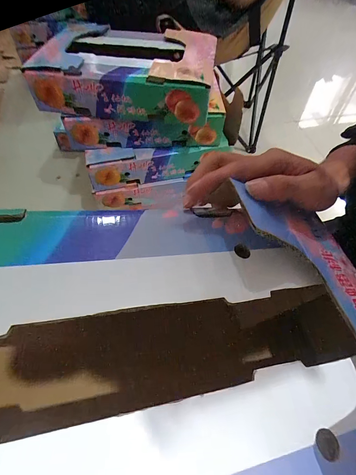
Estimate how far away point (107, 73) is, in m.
0.590
